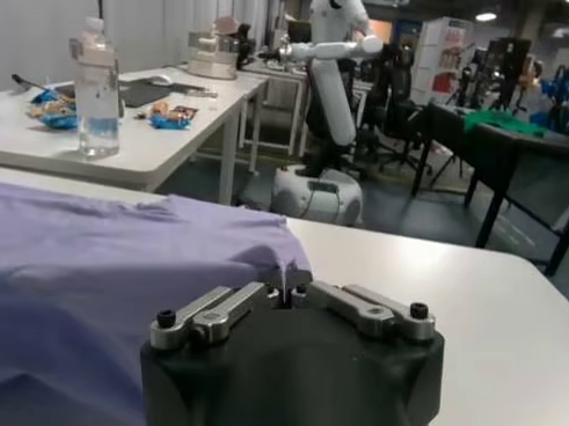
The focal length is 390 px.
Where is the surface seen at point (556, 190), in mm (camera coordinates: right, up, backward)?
(1589, 131, -2187)

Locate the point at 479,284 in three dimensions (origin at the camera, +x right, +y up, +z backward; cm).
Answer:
(24.8, -9.1, -48.0)

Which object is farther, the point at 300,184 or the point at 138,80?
the point at 300,184

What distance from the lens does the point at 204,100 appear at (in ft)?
4.770

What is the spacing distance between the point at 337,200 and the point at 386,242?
1700 mm

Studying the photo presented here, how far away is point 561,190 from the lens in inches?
84.92

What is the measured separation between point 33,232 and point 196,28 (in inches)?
198.53

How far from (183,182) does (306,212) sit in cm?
97.8

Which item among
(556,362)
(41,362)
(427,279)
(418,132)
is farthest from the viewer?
(418,132)

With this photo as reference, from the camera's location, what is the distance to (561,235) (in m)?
2.147

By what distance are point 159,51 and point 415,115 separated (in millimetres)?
2588

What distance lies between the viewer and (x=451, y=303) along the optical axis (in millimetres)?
431

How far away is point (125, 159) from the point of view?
2.359 ft

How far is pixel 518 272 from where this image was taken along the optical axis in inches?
20.52

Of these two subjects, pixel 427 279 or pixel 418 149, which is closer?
pixel 427 279

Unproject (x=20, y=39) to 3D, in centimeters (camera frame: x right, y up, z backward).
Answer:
(-143.7, 94.1, -211.9)

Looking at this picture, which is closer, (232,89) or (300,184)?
(232,89)

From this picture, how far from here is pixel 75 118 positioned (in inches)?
33.47

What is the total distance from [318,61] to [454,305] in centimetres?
188.5

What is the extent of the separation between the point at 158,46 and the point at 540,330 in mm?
4155

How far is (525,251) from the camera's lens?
8.157 ft

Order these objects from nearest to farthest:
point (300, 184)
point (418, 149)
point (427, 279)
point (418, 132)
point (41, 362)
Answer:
point (41, 362)
point (427, 279)
point (300, 184)
point (418, 132)
point (418, 149)

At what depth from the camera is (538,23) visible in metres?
5.529
